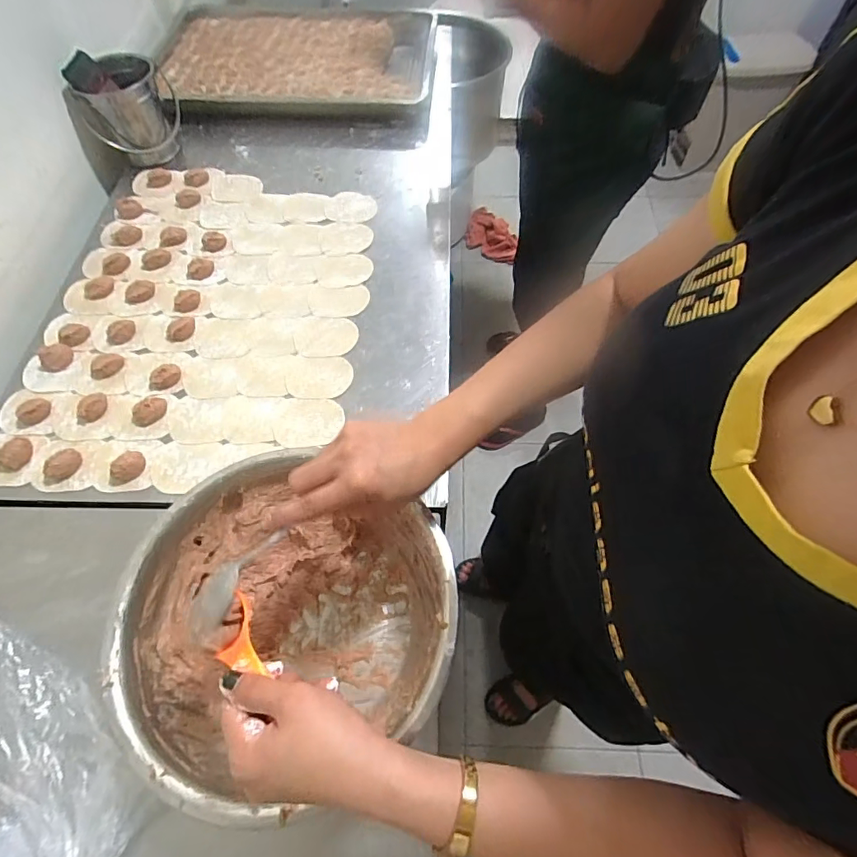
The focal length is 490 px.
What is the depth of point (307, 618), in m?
0.401
